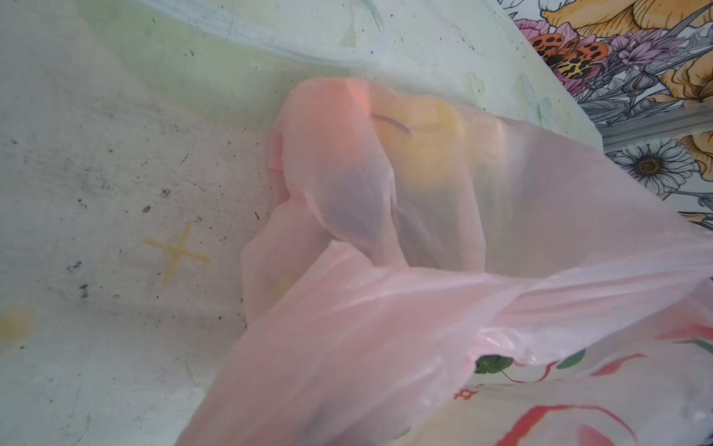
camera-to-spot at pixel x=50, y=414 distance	0.11 m
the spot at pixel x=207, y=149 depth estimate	0.15 m
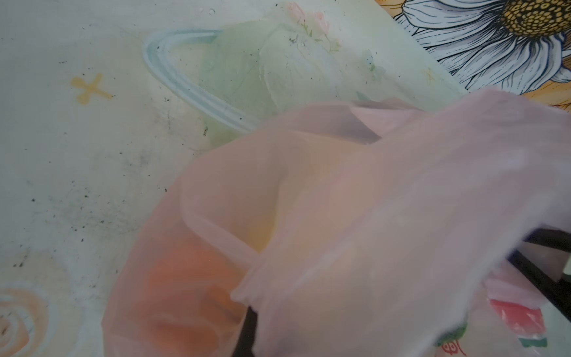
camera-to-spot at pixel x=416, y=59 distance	0.37 m
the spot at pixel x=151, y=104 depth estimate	0.15 m
